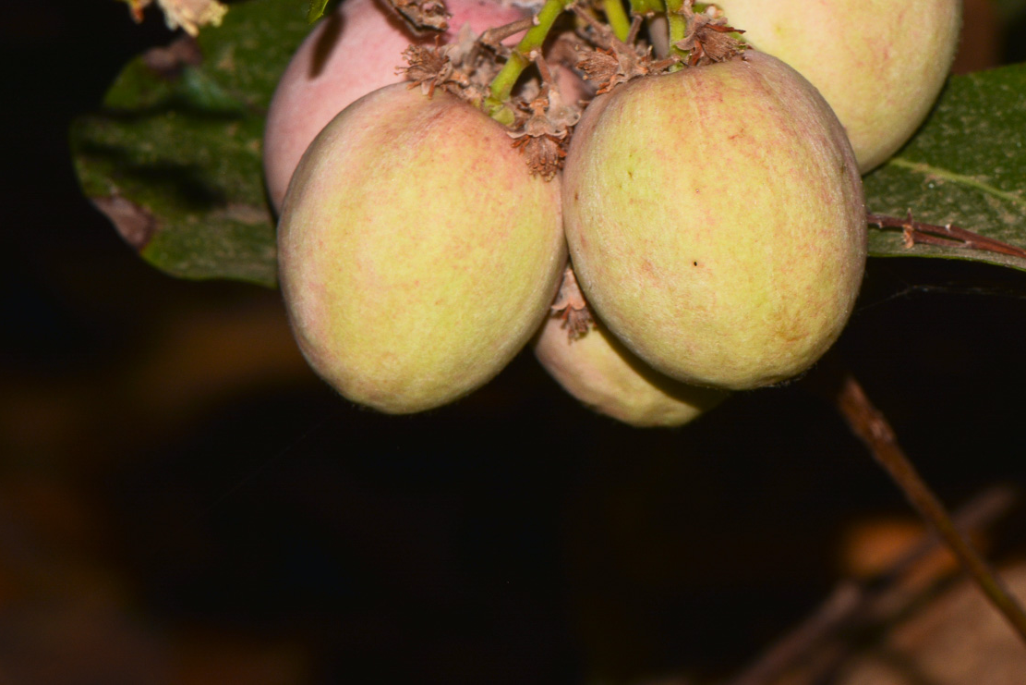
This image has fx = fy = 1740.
How wide should I open the fingers to get around the yellow-green fruit at (x=716, y=219)?
2.7 centimetres
Distance of the fruit cluster at (x=626, y=173) from the lens?
14.7 centimetres
